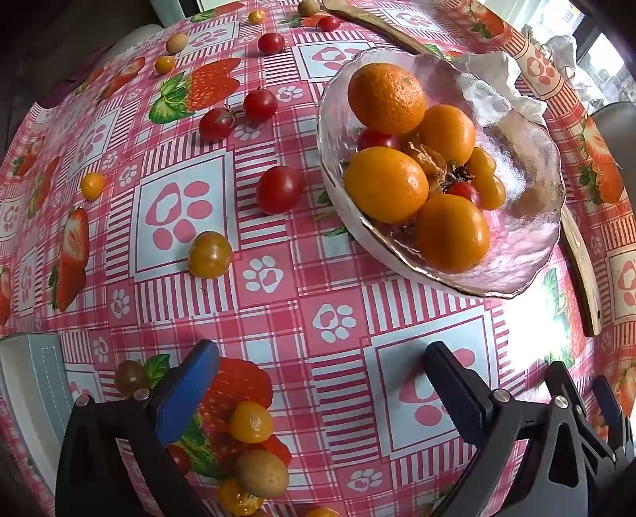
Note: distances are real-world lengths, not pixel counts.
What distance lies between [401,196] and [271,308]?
0.252 ft

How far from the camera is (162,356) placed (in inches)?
4.35

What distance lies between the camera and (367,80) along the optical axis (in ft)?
0.25

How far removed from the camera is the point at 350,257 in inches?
4.66

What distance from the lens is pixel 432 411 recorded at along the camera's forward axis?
105mm

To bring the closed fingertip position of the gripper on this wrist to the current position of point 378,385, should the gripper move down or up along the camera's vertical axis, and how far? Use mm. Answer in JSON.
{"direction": "down", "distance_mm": 21}

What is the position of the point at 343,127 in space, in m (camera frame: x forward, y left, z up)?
(0.102, -0.011, 0.069)

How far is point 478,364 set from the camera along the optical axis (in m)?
0.11

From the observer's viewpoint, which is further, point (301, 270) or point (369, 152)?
point (301, 270)

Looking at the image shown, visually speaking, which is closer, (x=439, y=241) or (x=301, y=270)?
(x=439, y=241)

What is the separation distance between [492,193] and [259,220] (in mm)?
127

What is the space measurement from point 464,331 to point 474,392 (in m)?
0.05

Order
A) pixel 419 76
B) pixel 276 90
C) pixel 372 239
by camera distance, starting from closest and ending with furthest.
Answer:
pixel 372 239 → pixel 419 76 → pixel 276 90

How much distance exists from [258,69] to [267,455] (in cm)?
25.8

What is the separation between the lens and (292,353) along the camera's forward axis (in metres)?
0.11

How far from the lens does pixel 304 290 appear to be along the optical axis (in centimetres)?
11.6

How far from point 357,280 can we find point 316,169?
64mm

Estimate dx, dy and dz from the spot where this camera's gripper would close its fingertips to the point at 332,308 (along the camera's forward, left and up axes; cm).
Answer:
(-1.6, -0.6, 1.8)

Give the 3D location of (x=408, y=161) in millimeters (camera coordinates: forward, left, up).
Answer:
(89, -36, 45)

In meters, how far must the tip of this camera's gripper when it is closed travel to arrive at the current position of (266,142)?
0.12

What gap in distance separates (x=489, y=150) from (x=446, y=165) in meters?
0.05

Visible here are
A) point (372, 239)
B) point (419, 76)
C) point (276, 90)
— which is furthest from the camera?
point (276, 90)

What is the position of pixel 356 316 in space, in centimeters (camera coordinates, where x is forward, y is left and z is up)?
(11.4, -1.7, -2.1)

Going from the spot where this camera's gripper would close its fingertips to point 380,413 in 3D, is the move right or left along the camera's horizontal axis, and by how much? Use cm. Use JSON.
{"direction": "right", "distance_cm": 3.0}

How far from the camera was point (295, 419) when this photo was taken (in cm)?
10.6

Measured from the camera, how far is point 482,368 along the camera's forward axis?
0.11 m

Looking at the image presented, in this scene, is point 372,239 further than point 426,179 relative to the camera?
No
